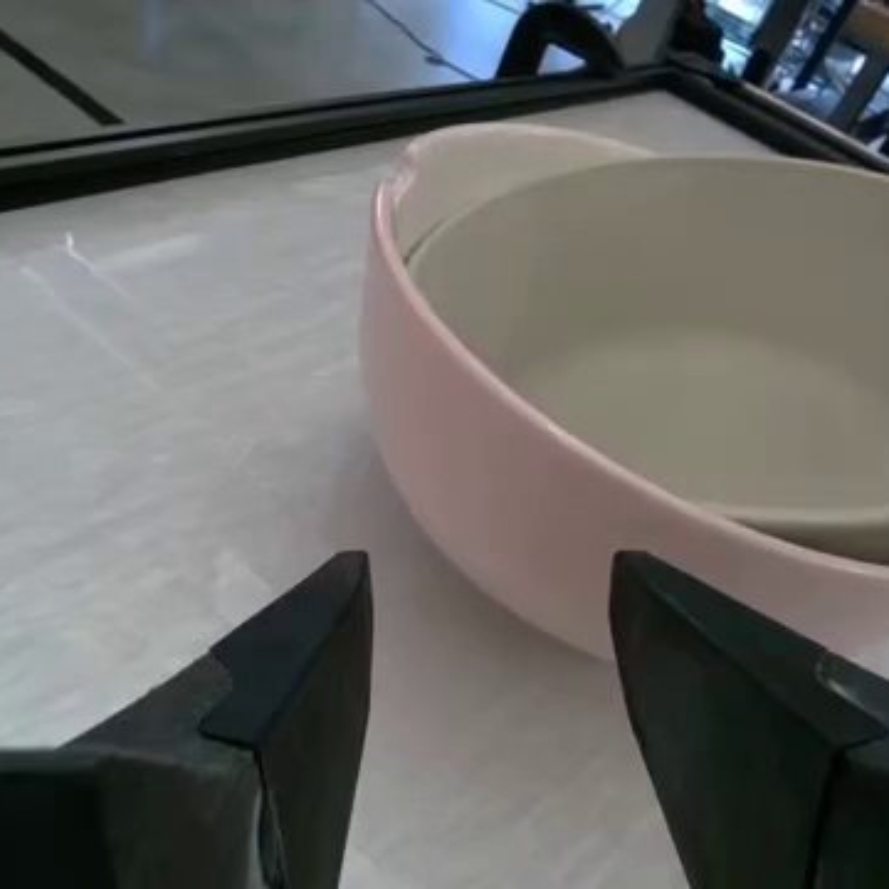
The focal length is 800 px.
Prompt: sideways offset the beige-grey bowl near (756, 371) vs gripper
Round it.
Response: Approximately 10 centimeters right.

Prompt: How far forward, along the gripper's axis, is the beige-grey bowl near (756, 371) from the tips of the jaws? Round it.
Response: 15 centimeters forward.

